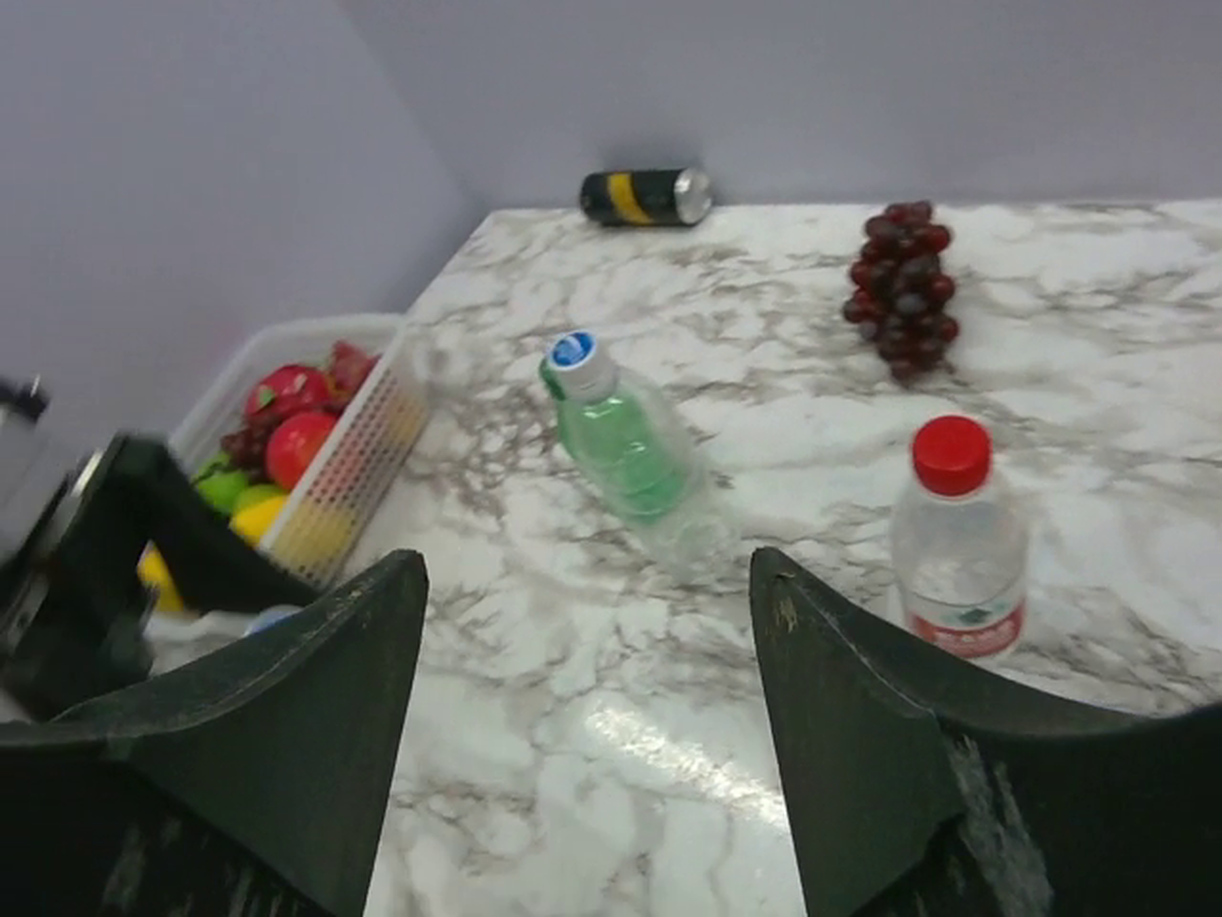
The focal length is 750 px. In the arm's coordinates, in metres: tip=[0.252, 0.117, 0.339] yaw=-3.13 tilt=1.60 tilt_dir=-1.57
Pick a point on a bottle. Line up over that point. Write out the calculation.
Bottle: at (957, 524)
Where the gripper would land: (867, 902)
Gap right in the picture ≈ 0.087 m
Gap up in the picture ≈ 0.112 m
Picture right, in the arm's axes = (cos(yaw), sin(yaw)) = (cos(-3.13), sin(-3.13)) = (-1.000, -0.012)
Picture up, in the arm's axes = (-sin(yaw), cos(yaw)) = (0.012, -1.000)
Move = gap right × picture right + gap up × picture up = 0.087 × (-1.000, -0.012) + 0.112 × (0.012, -1.000) = (-0.086, -0.113) m
Target = tip + move = (0.252, 0.117) + (-0.086, -0.113) = (0.166, 0.004) m
Length of the move = √((-0.086)² + (-0.113)²) = 0.142 m
Lined up to begin with (within 0.02 m)? 0.142 ≥ 0.02, so no
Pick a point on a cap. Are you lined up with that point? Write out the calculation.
Cap: at (951, 449)
Where the gripper would land: (867, 902)
Gap right in the picture ≈ 0.091 m
Gap up in the picture ≈ 0.122 m
Picture right, in the arm's axes = (cos(yaw), sin(yaw)) = (cos(-3.13), sin(-3.13)) = (-1.000, -0.012)
Picture up, in the arm's axes = (-sin(yaw), cos(yaw)) = (0.012, -1.000)
Move = gap right × picture right + gap up × picture up = 0.091 × (-1.000, -0.012) + 0.122 × (0.012, -1.000) = (-0.090, -0.123) m
Target = tip + move = (0.252, 0.117) + (-0.090, -0.123) = (0.162, -0.006) m
Length of the move = √((-0.090)² + (-0.123)²) = 0.152 m
Lined up (within 0.02 m)? 0.152 ≥ 0.02, so no
